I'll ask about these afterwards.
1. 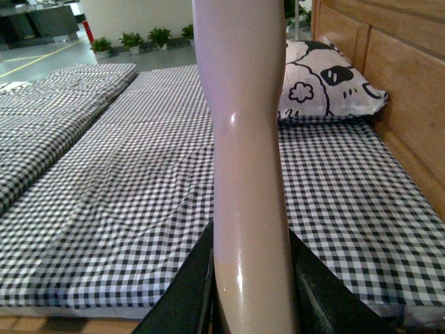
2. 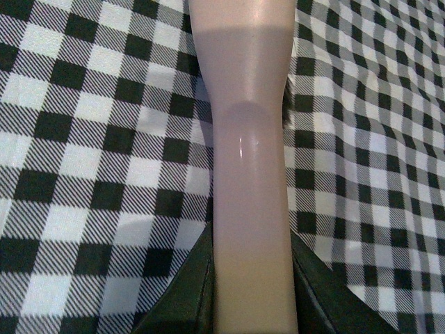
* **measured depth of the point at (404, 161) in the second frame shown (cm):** 17.7
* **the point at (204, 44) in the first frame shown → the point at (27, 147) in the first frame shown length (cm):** 100.0
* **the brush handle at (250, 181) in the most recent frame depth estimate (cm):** 8.2
